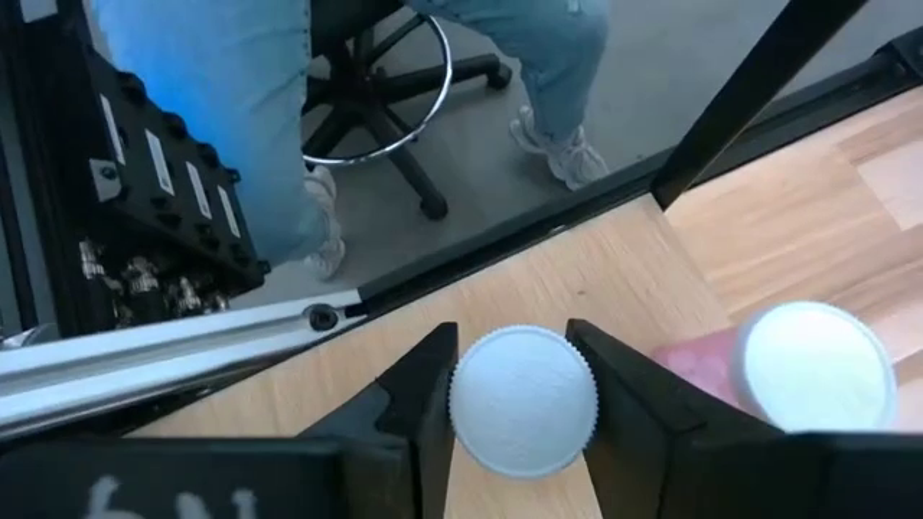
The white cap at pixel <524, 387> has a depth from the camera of 8 cm.
